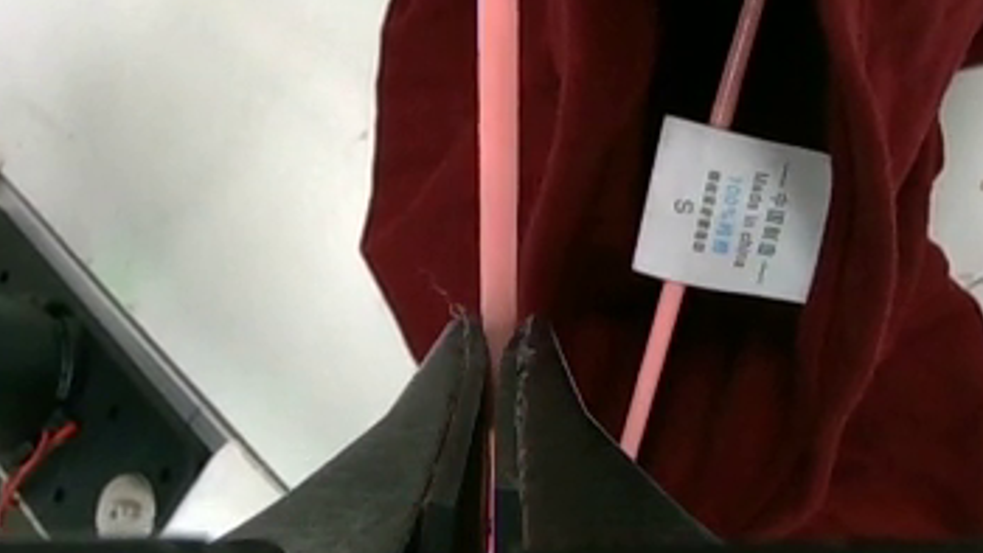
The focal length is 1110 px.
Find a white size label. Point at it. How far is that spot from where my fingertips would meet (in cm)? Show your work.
Where the fingertips would meet: at (502, 342), depth ≈ 14.9 cm
White size label: at (734, 209), depth ≈ 19.7 cm
Forward = object depth − fingertip depth = 19.7 − 14.9 = 4.8 cm
Right of the fingertips ≈ 3.9 cm
Down from the fingertips ≈ -1.7 cm
Total distance = √(forward² + right² + down²) = √(4.8² + 3.9² + (-1.7)²) = 6.4 cm
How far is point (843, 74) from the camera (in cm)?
17.0
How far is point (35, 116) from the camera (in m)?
0.52
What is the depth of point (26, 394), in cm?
42.8
